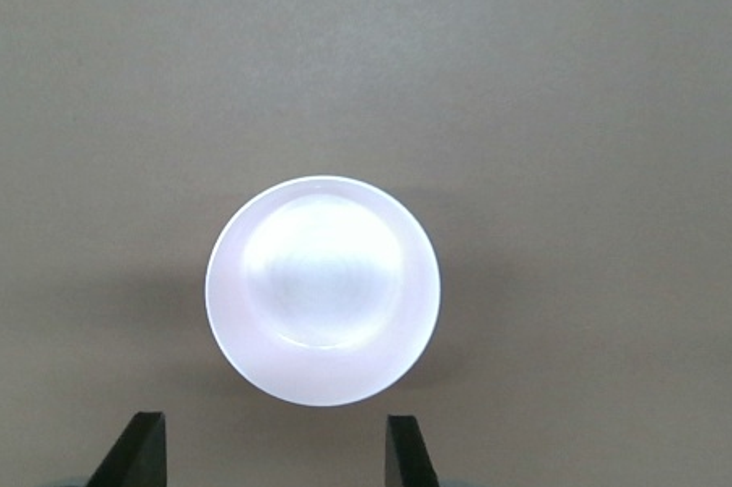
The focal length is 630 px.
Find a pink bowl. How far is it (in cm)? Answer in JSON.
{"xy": [323, 292], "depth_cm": 35.8}
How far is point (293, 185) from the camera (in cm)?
33.3
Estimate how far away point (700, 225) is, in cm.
35.8
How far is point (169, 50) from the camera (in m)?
0.348
